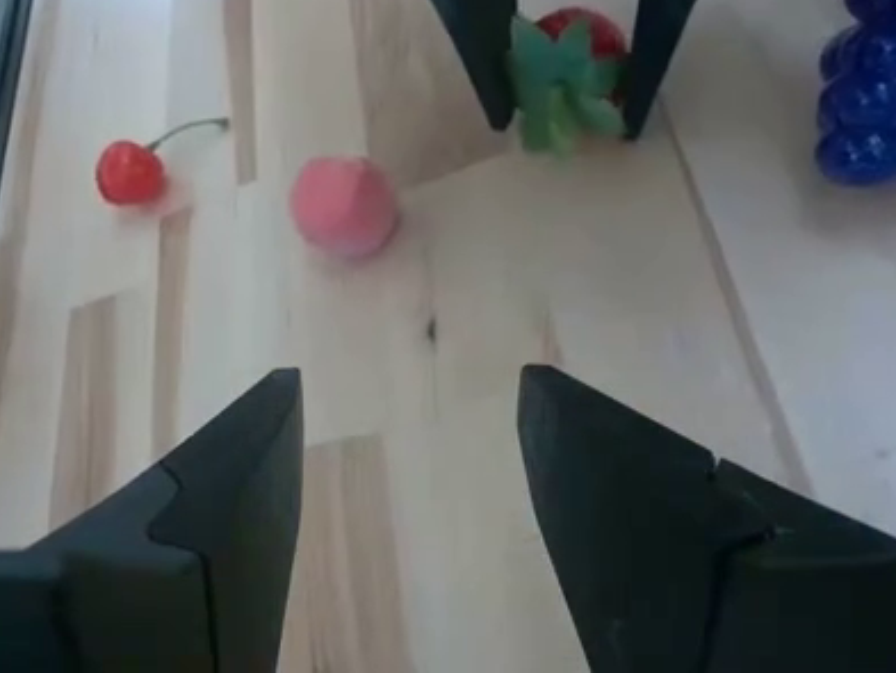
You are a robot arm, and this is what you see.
Would you say the small pink fruit @ (343, 197) is wider than 20 mm? Answer: yes
Would you say the red cherry @ (128, 167) is wider than 10 mm? Answer: yes
How far from the camera would you say the red cherry @ (128, 167) is? Answer: about 276 mm
